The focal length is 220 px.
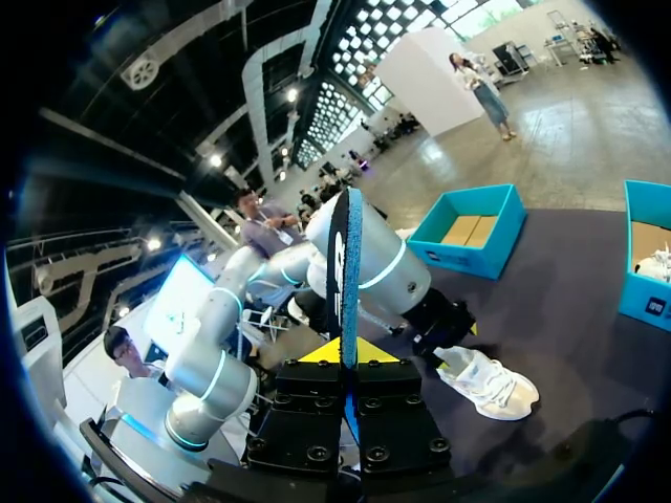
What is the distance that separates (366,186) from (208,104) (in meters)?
4.914

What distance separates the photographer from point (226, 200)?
6.686 m

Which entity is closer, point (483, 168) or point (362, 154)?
point (483, 168)

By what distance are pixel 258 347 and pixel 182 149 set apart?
5.172 meters

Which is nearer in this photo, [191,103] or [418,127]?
[191,103]

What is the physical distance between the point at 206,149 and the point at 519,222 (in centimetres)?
679.4

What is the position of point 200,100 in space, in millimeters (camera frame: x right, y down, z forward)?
(-3306, -3491, 3075)

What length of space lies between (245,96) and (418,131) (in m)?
5.419

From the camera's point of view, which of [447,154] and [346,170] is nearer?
[447,154]

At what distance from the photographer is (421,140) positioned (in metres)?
5.789

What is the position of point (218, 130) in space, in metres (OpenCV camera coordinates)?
(-3.577, -3.462, 4.476)

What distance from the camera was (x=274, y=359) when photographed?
3178 mm

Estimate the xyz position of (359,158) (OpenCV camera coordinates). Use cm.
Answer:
(30.3, -338.7, 702.0)

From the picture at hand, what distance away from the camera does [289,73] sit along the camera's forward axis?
4363 mm

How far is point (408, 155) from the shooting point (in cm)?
564.4

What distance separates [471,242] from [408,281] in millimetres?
597

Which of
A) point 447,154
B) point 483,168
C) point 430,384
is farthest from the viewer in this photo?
point 447,154

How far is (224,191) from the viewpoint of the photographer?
6.451 m

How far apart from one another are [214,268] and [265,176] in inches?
143.06

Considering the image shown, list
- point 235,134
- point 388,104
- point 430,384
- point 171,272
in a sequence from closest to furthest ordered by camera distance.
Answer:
1. point 430,384
2. point 171,272
3. point 235,134
4. point 388,104

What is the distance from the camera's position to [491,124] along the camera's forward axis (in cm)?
331.8

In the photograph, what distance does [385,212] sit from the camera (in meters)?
4.155

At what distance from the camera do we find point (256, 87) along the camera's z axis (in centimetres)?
374.6
